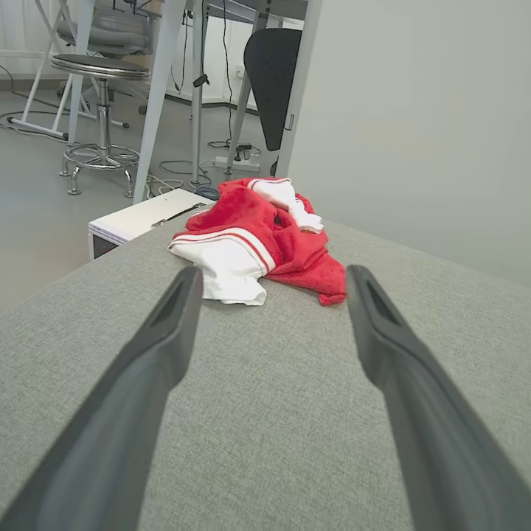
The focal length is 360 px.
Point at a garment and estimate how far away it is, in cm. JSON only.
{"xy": [255, 238], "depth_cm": 36.0}
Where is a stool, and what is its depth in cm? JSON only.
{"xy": [101, 155], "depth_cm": 137.6}
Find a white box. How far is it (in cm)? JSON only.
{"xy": [130, 222], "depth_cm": 86.3}
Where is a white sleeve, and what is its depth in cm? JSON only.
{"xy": [275, 189], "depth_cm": 47.5}
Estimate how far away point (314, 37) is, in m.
0.70
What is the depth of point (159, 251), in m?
0.42
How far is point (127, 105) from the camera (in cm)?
255.8
